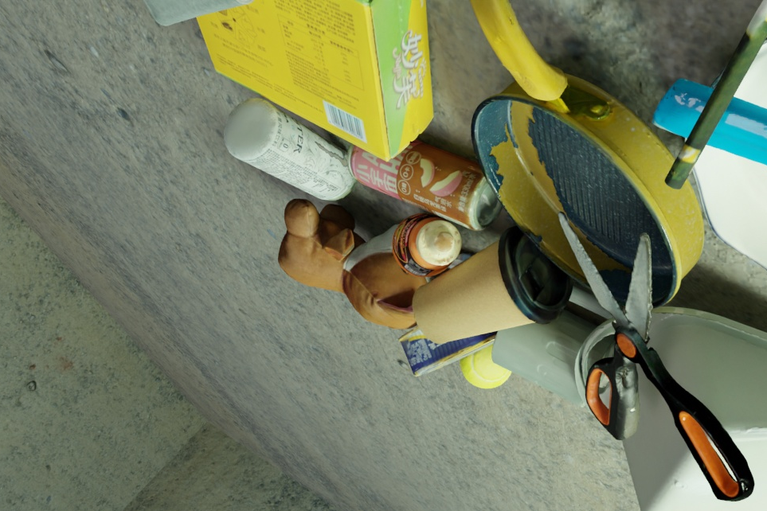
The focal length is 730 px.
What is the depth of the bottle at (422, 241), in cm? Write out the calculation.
Opposite edges: (391, 245), (461, 245)
Actual size across the line of sight ≈ 6.7 cm
Size in the image = 461 − 391 = 70 px
Distance = focal length × actual size ÷ size in the image = 730 × 6.7 ÷ 70 = 69.9 cm
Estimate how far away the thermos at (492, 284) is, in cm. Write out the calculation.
Opposite edges: (426, 338), (548, 258)
Actual size across the line of sight ≈ 13.5 cm
Size in the image = √((548 − 426)² + (338 − 258)²) = 146 px
Distance = focal length × actual size ÷ size in the image = 730 × 13.5 ÷ 146 = 67.5 cm
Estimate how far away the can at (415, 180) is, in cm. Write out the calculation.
Opposite edges: (348, 148), (500, 212)
Actual size across the line of sight ≈ 15.1 cm
Size in the image = √((500 − 348)² + (212 − 148)²) = 165 px
Distance = focal length × actual size ÷ size in the image = 730 × 15.1 ÷ 165 = 66.8 cm
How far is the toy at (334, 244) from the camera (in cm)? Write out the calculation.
Opposite edges: (285, 207), (425, 283)
Actual size across the line of sight ≈ 18.0 cm
Size in the image = √((425 − 285)² + (283 − 207)²) = 159 px
Distance = focal length × actual size ÷ size in the image = 730 × 18.0 ÷ 159 = 82.6 cm
